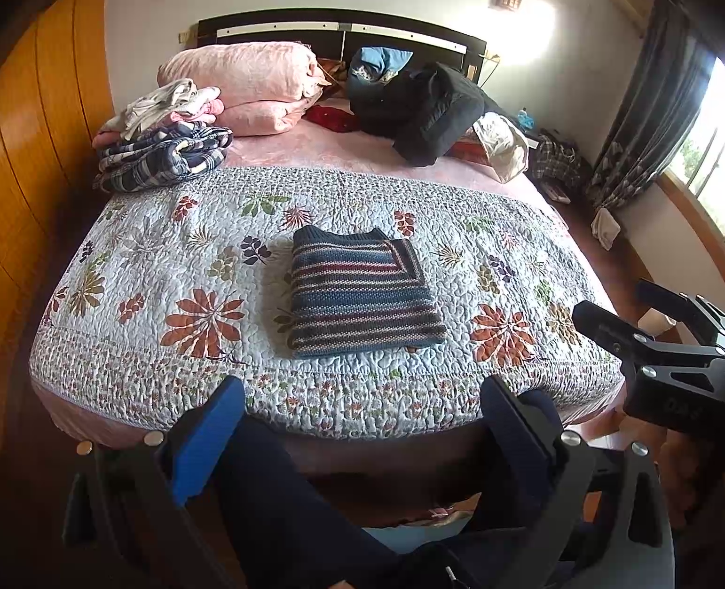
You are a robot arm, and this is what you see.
How much farther away does the spot at pixel [379, 200] sit than the spot at pixel [245, 375] in inches? -> roughly 13.6 in
How much farther away does the spot at pixel [468, 266] sit than the spot at pixel [158, 284] in inches? -> roughly 6.1 in
How much farther away does the spot at pixel [175, 214] sit than the spot at pixel [174, 274] in inches? -> roughly 4.1 in
How far into the scene is the spot at pixel [458, 464], counting from the camera in inches? -> roughly 25.6 in
how far is it the spot at pixel [174, 274] to the spot at pixel [379, 200]
[inches] -> roughly 21.9 in
